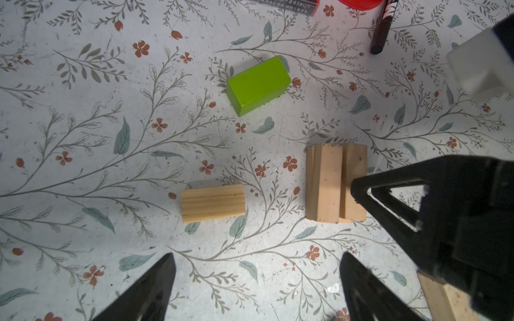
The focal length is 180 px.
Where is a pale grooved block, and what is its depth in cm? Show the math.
Pixel: (211, 203)
Edge pixels: (181, 207), (244, 200)
Size in the image = √((244 − 181)² + (207 − 200)²) = 63 px
Actual size ≈ 6.0 cm
Distance = focal length × actual size ÷ size in the image = 180 × 6.0 ÷ 63 = 17.1 cm
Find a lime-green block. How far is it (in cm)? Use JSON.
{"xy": [259, 84], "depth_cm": 18.1}
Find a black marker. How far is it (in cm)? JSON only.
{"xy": [389, 16], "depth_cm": 23.8}
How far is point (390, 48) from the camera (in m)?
0.254
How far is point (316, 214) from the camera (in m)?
0.182
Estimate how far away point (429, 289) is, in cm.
21.4
